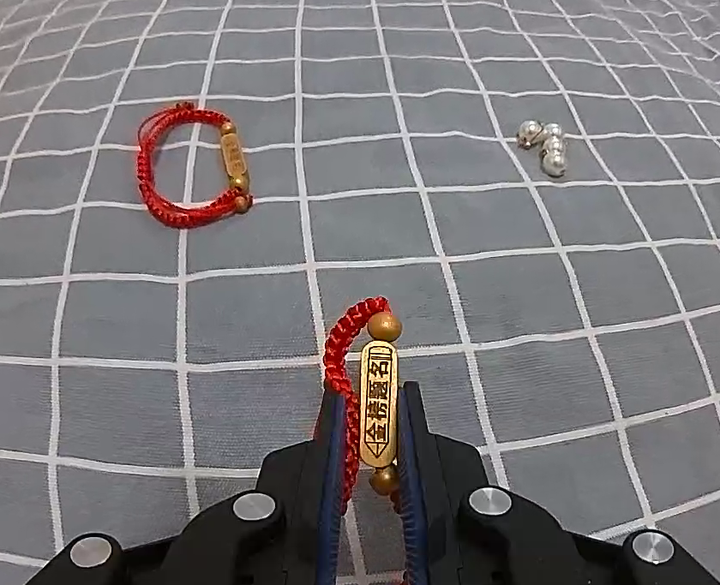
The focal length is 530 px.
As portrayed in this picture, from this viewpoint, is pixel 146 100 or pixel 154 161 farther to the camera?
pixel 146 100

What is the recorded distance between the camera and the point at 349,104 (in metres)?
0.252

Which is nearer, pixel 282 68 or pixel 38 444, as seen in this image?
pixel 38 444

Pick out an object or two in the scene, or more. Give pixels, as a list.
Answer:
- red cord bracelet (351,353)

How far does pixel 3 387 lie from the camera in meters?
0.160

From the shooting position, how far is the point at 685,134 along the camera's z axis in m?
0.260

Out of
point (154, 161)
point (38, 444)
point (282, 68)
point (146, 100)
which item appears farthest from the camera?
point (282, 68)

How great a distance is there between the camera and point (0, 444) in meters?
0.150

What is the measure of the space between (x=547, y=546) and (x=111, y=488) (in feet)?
0.456

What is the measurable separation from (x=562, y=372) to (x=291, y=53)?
8.79 inches

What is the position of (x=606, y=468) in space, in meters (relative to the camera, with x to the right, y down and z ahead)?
(0.084, 0.061, 0.160)

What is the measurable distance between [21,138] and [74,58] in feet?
0.261

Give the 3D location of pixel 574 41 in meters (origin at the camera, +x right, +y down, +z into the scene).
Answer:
(0.147, -0.172, 0.311)

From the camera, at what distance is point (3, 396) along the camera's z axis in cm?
15.9

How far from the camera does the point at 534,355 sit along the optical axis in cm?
17.9

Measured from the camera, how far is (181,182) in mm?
215

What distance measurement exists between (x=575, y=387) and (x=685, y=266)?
0.089 metres

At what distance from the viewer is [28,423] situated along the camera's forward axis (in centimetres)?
15.5
